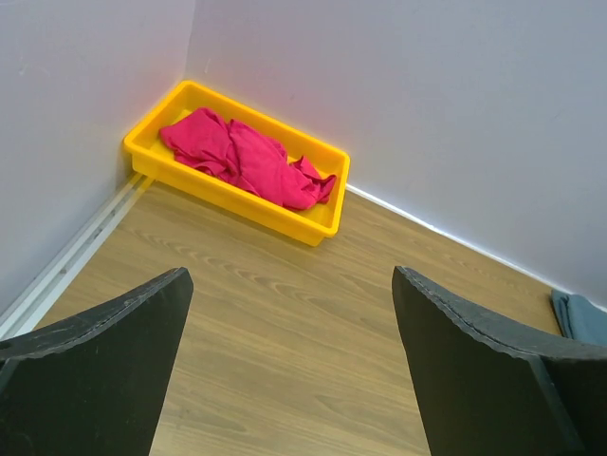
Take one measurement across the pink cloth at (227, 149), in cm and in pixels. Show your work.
Physical span ≈ 32.4 cm
Opposite edges: (171, 125), (329, 193)
Apparent span = √((329 - 171)² + (193 - 125)²) = 172 px
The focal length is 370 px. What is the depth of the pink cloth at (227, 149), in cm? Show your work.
Distance = focal length · physical span / apparent span = 370 · 32.4 / 172 = 69.7 cm
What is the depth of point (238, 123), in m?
0.728
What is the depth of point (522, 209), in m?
0.801
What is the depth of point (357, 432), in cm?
49.4
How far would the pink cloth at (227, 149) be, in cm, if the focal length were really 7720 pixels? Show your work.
Distance = focal length · physical span / apparent span = 7720 · 32.4 / 172 = 1454.2 cm
